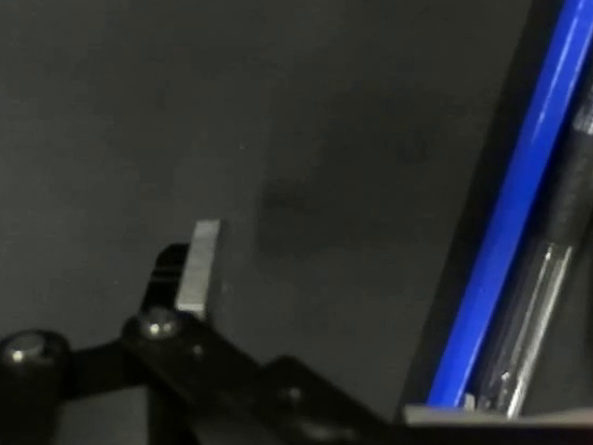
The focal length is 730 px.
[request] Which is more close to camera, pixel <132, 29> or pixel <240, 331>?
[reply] Pixel <132, 29>
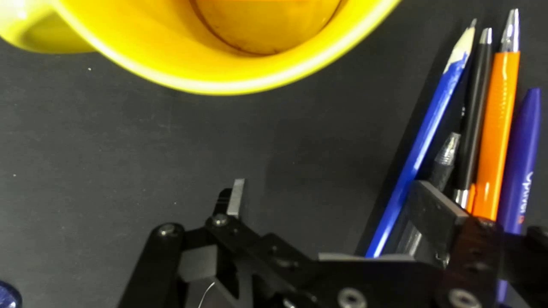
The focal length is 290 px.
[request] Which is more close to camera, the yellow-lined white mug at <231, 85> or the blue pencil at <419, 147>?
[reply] The yellow-lined white mug
